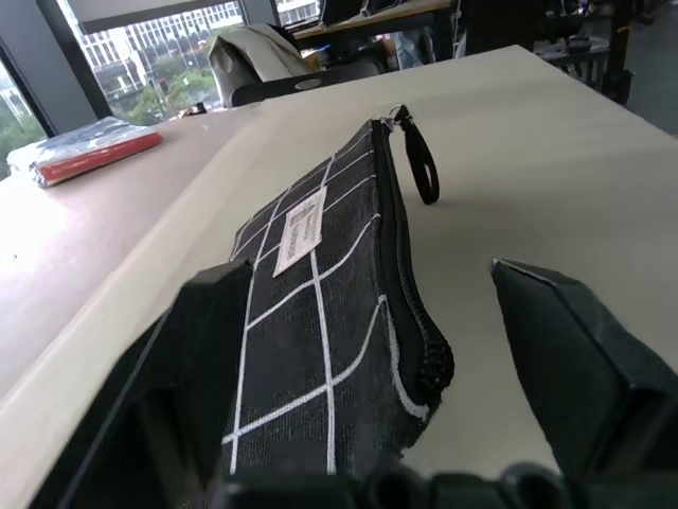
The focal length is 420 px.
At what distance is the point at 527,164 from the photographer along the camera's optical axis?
0.285 meters

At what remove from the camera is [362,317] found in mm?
112

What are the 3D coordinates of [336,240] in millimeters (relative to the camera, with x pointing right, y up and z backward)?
(-1, 6, -158)

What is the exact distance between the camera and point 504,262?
0.103 meters

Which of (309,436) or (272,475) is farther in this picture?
(309,436)

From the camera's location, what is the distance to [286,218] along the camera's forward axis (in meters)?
0.209

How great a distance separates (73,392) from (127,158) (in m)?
0.443

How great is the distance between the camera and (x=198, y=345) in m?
0.069

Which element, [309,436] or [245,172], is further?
[245,172]

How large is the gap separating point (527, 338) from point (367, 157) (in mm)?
124

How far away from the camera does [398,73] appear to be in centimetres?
61.2

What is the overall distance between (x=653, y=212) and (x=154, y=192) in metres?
0.404

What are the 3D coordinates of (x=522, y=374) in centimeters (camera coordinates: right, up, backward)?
(4.1, -2.6, -9.2)

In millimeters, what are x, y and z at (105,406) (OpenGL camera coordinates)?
(-35, -22, -63)

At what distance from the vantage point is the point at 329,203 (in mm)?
186

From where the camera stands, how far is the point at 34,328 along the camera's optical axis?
10.09 inches

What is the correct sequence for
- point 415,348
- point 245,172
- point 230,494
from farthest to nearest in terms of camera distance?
point 245,172 > point 415,348 > point 230,494

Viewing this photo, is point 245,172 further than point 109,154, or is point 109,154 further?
point 109,154

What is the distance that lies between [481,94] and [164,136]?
0.449m

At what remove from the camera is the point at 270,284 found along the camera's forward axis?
0.574 feet

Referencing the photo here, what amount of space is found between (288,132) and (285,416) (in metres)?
0.413

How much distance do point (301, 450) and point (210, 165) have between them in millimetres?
388

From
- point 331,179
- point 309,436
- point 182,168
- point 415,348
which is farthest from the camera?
point 182,168
